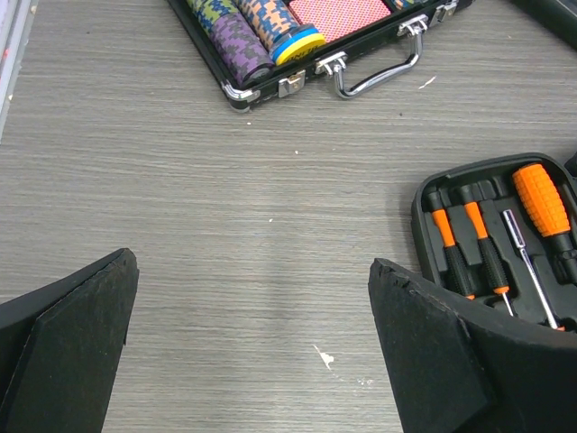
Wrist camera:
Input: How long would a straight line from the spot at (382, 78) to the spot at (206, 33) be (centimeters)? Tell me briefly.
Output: It's about 18.2 centimetres.
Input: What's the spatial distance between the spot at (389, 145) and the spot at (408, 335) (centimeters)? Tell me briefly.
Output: Around 30.0 centimetres.
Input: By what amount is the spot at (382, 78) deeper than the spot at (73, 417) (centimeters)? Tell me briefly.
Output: It's 30.8 centimetres farther away.
